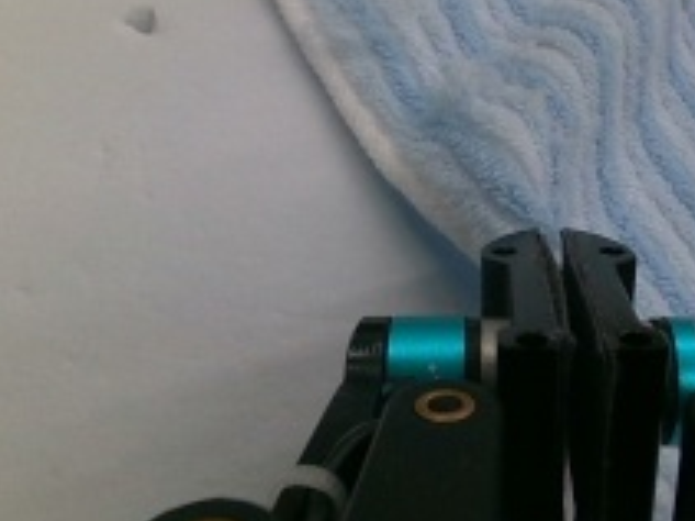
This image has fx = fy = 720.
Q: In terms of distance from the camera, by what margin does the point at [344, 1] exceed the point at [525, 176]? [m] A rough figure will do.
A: 0.04 metres
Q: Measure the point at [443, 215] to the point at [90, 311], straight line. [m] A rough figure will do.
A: 0.06 metres
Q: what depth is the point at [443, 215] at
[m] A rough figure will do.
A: 0.12 metres
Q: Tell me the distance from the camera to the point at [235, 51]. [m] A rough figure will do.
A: 0.14 metres
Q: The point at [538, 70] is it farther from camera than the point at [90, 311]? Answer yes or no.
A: yes
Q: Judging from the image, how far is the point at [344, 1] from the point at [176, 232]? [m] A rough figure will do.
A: 0.07 metres
